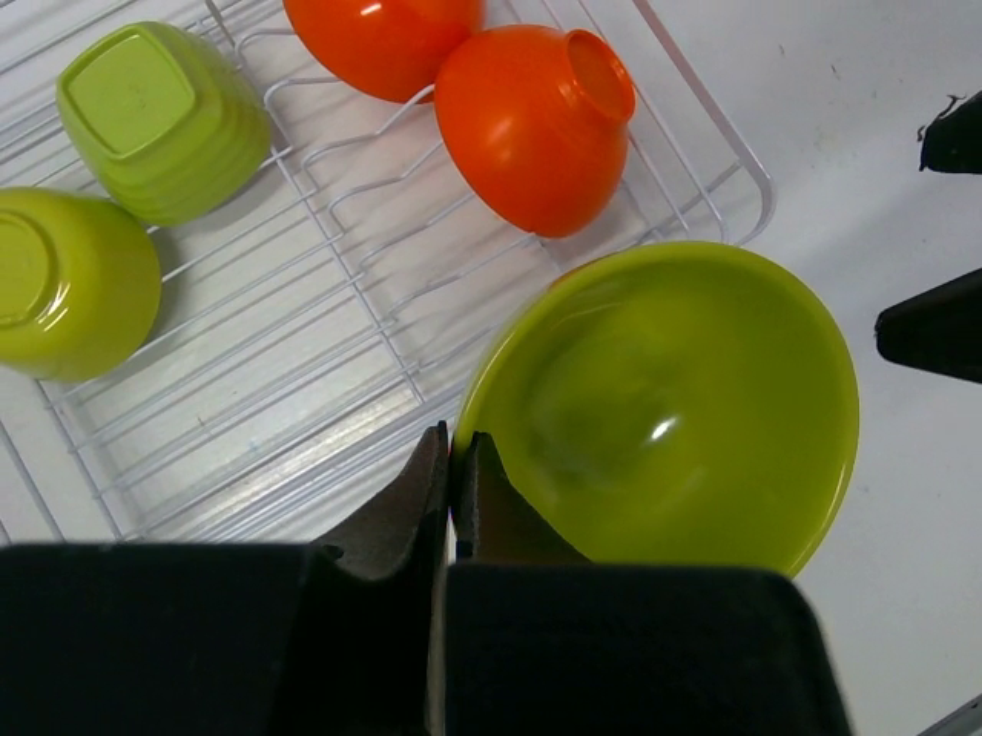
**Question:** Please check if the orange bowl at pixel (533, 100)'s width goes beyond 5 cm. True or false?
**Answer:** True

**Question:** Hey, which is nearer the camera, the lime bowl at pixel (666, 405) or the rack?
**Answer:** The lime bowl is closer.

